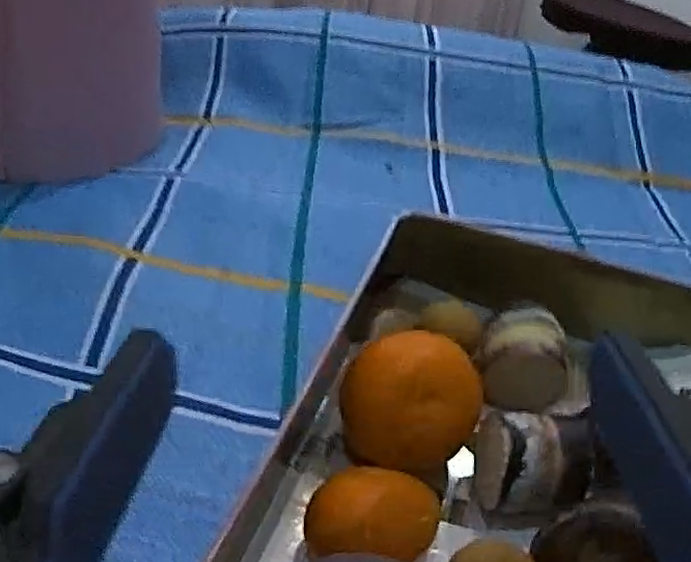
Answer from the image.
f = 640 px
> Could you estimate how far the point at (583, 544) is from the camera? (Unit: mm) A rough figure will do. Answer in a sentence.
I'd estimate 164 mm.
> Estimate the distance between the camera and the point at (38, 528). (Unit: mm) A rough figure will do. Tell me briefly.
Close to 72 mm.
> Check whether the distance from the camera to the point at (572, 336) exceeds 170 mm. (yes/no)
Yes.
> Checking: how far is the point at (486, 190) from my camera right now? (Unit: mm) A rough figure will do. Tell me briefly.
Depth: 382 mm.
